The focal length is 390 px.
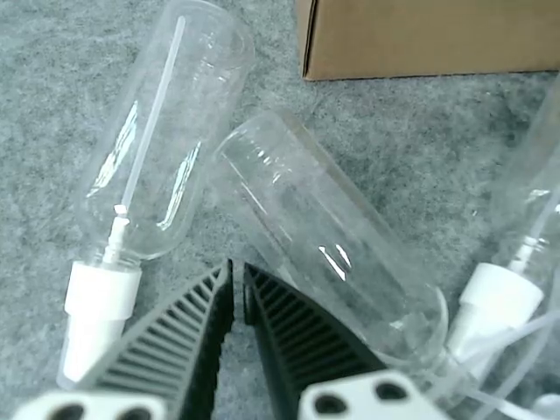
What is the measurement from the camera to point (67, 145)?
0.19m

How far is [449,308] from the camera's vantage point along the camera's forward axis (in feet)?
0.52

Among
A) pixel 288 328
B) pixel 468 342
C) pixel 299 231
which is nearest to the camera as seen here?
pixel 288 328

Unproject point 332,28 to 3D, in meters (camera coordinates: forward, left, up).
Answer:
(0.159, -0.021, 0.073)

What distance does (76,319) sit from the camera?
0.14 metres

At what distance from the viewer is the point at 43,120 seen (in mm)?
193

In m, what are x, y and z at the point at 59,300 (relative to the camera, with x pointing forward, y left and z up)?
(0.164, 0.091, -0.037)

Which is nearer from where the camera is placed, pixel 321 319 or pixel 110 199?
pixel 321 319

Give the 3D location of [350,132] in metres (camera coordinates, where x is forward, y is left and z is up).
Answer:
(0.185, -0.033, 0.037)

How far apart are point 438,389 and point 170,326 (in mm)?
87

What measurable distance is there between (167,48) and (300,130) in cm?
8.4

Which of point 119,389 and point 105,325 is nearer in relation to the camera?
point 119,389

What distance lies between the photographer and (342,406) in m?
0.07

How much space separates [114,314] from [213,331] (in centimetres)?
6.3

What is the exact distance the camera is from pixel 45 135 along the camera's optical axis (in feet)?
0.62

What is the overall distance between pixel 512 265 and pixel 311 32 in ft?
0.40

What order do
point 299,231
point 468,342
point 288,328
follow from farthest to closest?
point 299,231
point 468,342
point 288,328

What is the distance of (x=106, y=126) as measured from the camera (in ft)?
0.62

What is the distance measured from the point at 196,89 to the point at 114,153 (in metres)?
0.05

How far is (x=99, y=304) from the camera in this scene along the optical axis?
14.1 cm

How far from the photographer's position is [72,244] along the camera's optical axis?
17.1 cm

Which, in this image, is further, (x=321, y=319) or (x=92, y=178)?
(x=92, y=178)

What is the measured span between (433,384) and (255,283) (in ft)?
0.22
